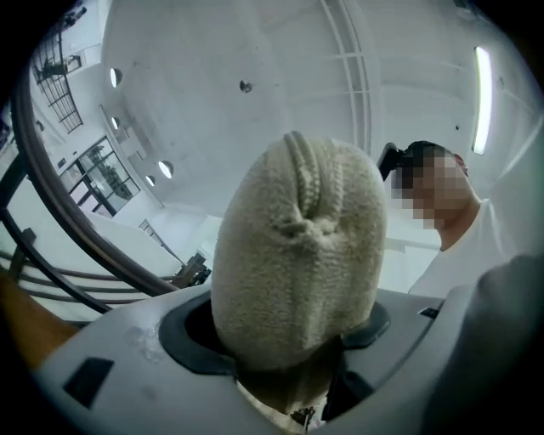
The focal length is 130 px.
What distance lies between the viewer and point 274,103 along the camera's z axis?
68.79 inches

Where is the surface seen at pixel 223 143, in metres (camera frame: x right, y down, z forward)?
(-1.195, -1.740, 2.683)

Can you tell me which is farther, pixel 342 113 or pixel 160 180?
pixel 160 180

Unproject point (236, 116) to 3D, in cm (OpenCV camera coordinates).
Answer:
(-75.8, -200.3, 214.0)

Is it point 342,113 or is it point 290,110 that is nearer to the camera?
point 342,113

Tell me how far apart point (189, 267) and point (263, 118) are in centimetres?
282.6

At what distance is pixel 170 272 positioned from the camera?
1523 mm

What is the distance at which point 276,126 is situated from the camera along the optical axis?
2038 millimetres

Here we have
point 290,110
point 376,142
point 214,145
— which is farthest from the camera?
point 214,145

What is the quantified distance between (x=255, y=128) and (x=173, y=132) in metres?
2.639

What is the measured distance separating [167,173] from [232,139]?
1.879 metres

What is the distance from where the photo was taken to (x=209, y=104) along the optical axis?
203.4 cm

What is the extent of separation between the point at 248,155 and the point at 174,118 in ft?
7.948

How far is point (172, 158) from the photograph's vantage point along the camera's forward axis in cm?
345.7

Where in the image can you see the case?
(297, 254)

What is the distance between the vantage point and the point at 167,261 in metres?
1.493

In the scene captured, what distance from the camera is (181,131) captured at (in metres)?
2.654

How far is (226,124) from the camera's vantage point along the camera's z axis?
2320 millimetres
